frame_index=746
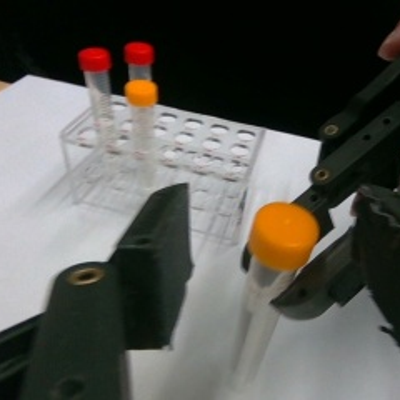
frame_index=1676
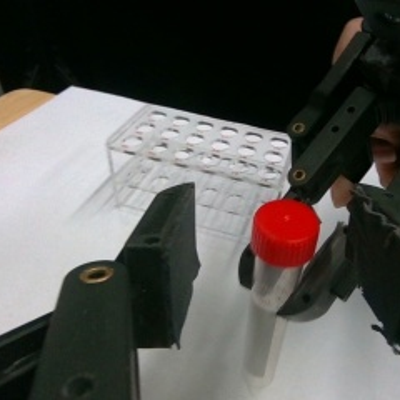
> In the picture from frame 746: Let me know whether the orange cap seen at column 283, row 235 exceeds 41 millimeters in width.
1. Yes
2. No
2. No
